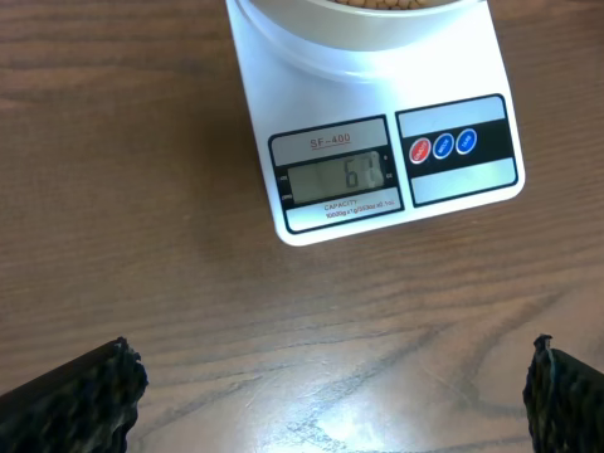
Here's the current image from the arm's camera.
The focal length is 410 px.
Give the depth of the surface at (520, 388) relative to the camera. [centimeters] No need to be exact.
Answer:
24 cm
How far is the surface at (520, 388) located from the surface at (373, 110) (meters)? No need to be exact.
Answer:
0.19 m
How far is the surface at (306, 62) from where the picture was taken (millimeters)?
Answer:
220 mm
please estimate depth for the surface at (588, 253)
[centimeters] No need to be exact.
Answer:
24 cm
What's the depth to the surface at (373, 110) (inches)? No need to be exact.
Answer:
9 in
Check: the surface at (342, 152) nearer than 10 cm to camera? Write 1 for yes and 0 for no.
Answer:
0
